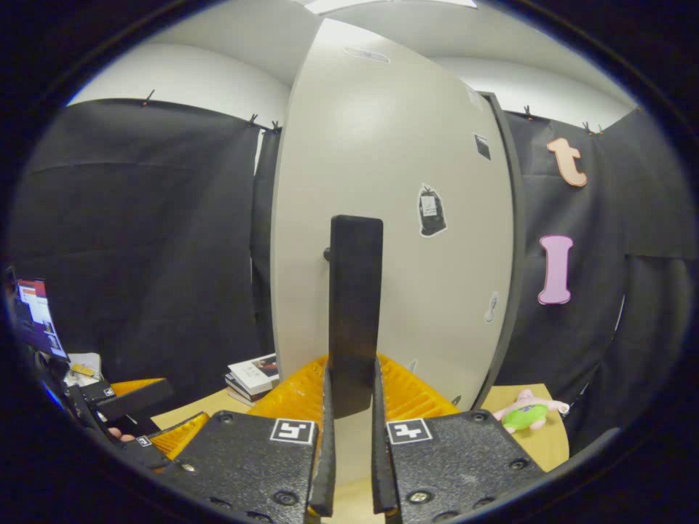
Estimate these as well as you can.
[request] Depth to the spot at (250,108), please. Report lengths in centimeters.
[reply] 102.1 cm
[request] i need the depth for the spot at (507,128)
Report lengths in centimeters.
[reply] 26.9 cm
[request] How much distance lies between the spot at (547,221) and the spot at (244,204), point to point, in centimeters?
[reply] 137.8 cm
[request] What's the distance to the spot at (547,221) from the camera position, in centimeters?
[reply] 63.9 cm
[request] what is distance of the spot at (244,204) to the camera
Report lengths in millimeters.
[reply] 1082 mm
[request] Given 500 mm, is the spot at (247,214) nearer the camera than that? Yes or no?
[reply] no
